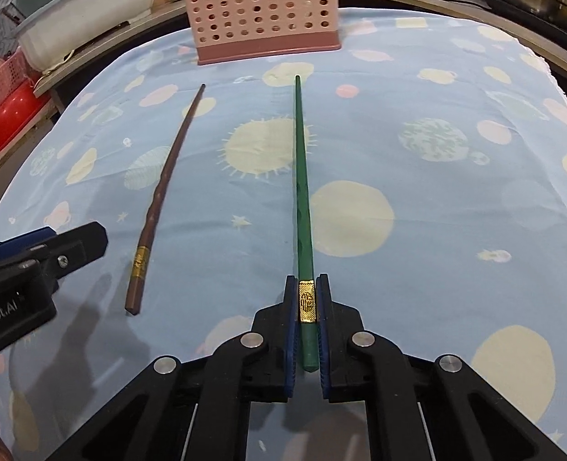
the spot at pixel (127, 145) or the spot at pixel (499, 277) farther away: the spot at pixel (127, 145)
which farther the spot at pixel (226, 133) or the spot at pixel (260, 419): the spot at pixel (226, 133)
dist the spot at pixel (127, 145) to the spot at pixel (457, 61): 35.3 centimetres
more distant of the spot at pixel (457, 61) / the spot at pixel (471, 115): the spot at pixel (457, 61)
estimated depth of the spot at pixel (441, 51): 24.1 centimetres
